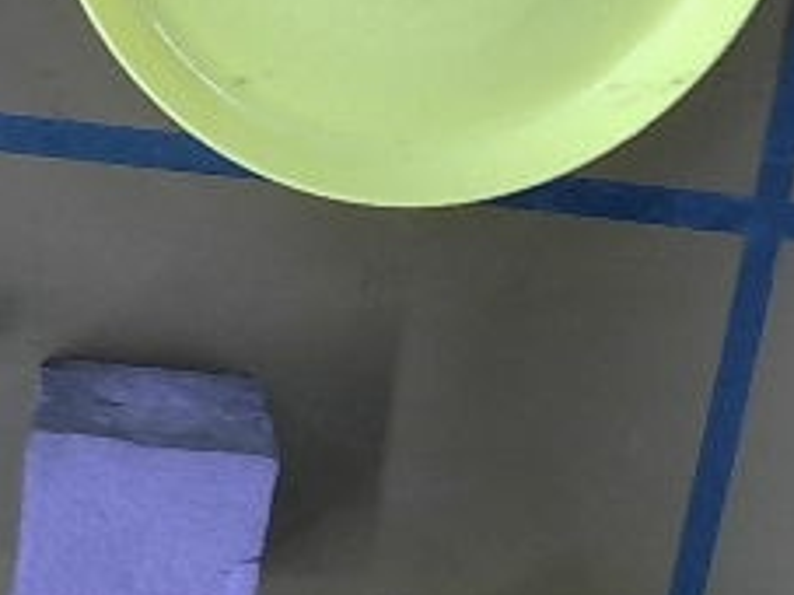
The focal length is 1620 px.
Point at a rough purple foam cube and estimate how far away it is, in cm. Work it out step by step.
Location: (148, 470)
Edges: (24, 505), (264, 530)
Size in pixels = sqrt((264 - 24)^2 + (530 - 505)^2) = 241 px
Physical size ≈ 5.7 cm
Depth = focal length * physical size / size in pixels = 1620 * 5.7 / 241 = 38.3 cm
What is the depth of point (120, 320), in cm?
43.9
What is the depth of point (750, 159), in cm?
43.2
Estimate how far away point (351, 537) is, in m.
0.46
